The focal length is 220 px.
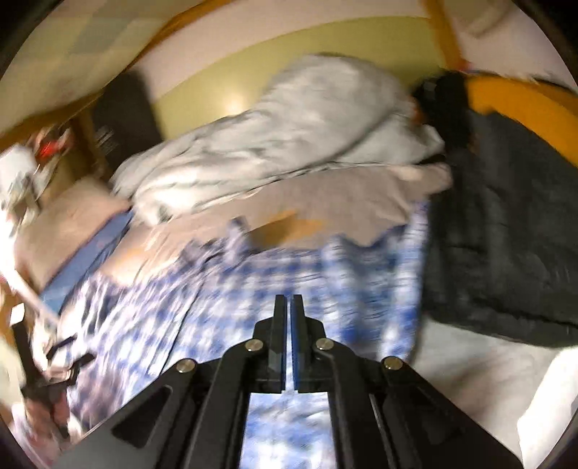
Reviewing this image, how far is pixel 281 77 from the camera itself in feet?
2.36

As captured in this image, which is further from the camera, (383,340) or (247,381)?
(383,340)

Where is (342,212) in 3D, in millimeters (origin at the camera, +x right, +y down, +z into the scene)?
(104, -58, 404)

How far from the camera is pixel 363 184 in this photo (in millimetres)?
466

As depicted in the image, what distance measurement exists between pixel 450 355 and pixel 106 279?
0.84 meters

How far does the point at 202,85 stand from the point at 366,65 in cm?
77.4

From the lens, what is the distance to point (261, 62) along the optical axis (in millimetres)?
721

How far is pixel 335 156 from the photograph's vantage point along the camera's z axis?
55.3 centimetres

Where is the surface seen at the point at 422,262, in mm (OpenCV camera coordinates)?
(119, 17, 170)

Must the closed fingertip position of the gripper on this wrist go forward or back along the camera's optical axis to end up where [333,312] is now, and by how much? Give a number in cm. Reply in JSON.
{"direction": "forward", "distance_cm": 9.5}

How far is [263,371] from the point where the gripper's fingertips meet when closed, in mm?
62

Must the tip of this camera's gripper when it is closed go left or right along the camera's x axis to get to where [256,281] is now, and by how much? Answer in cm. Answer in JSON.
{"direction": "left", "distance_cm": 4.6}

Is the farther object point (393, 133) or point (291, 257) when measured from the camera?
point (393, 133)

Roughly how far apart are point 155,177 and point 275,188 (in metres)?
0.49

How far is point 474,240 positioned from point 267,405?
22.3 centimetres

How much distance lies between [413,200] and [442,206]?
20.1 centimetres

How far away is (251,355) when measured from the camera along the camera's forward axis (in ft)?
0.23

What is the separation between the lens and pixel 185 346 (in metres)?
0.26

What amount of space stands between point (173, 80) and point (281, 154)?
836 mm

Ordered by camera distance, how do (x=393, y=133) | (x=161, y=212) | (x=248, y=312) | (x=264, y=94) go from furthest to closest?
(x=161, y=212), (x=264, y=94), (x=393, y=133), (x=248, y=312)

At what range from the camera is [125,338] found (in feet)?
1.03

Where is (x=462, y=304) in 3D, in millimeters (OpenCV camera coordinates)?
(141, 49, 132)

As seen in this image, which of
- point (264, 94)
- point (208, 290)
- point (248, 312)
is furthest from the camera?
point (264, 94)

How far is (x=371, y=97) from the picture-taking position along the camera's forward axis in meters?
0.44

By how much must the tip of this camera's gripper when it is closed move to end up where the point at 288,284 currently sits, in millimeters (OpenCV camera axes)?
(1, 18, 166)

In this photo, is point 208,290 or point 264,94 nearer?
point 208,290

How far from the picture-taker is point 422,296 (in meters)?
0.17
